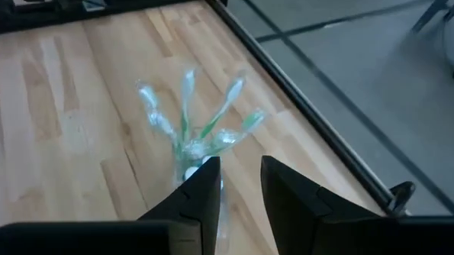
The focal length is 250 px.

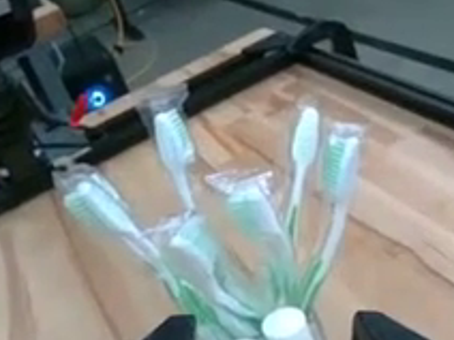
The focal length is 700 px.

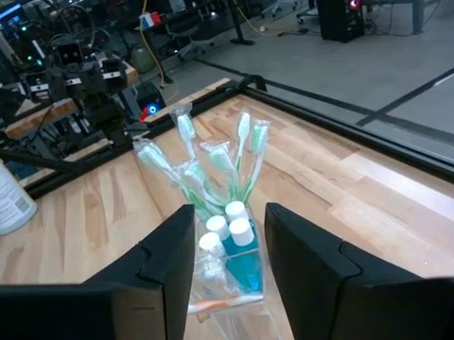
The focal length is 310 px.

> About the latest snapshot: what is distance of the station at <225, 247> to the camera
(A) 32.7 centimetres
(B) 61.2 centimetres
A
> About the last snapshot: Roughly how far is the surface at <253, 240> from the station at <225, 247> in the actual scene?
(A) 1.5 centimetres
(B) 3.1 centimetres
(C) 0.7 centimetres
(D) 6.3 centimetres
B
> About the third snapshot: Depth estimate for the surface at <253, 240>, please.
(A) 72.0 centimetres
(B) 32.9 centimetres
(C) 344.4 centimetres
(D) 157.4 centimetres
B
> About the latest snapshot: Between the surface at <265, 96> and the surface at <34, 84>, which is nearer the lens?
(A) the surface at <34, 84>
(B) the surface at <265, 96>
A
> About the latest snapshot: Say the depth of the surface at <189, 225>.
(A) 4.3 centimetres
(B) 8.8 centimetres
B
